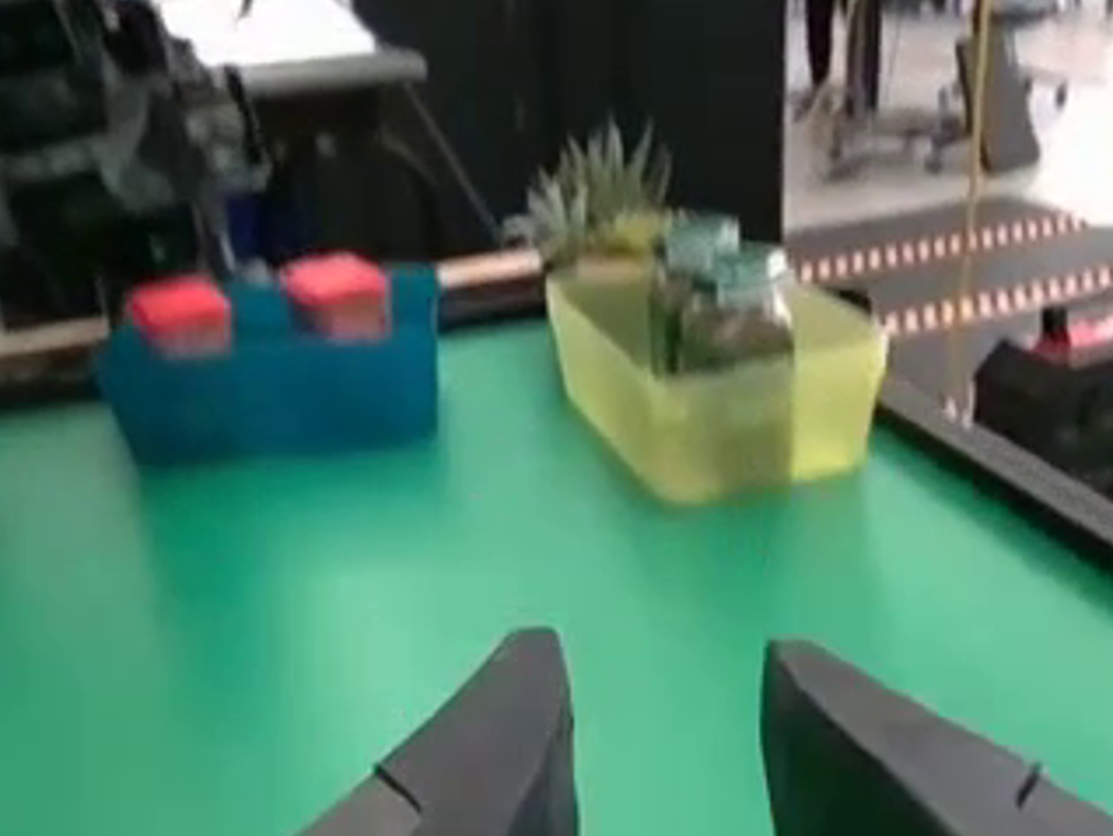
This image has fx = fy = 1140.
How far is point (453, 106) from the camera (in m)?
2.242
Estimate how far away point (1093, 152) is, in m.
4.376
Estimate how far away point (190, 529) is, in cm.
55.7
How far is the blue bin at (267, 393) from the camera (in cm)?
59.6
